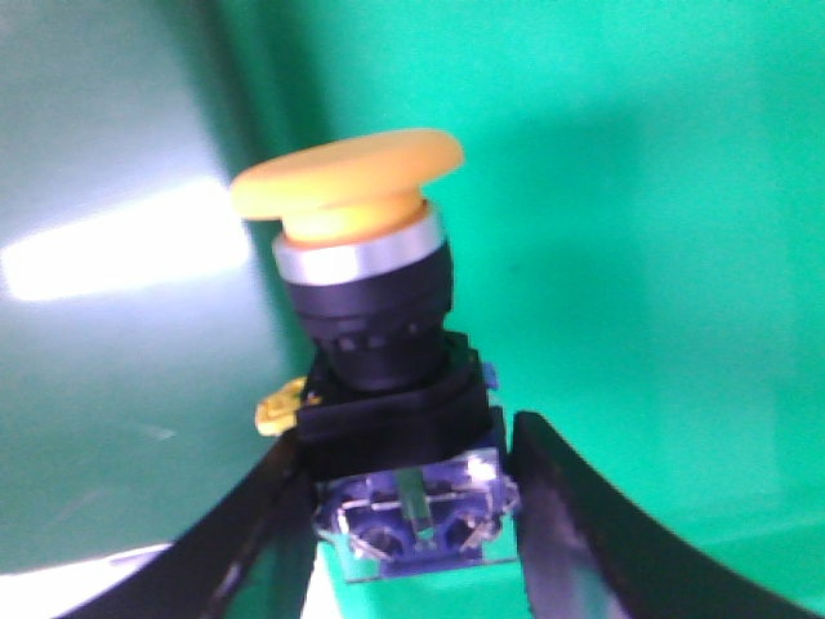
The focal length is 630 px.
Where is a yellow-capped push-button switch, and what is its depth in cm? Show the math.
Location: (342, 192)
Opposite edges: (245, 217), (459, 164)
Apparent size = √((459 − 245)² + (217 − 164)²) = 220 px
Physical size ≈ 3.4 cm
Distance from the camera = focal length × physical size ÷ apparent size = 630 × 3.4 ÷ 220 = 9.7 cm
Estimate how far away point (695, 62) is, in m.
0.209
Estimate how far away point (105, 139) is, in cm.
15.9
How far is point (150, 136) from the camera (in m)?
0.159
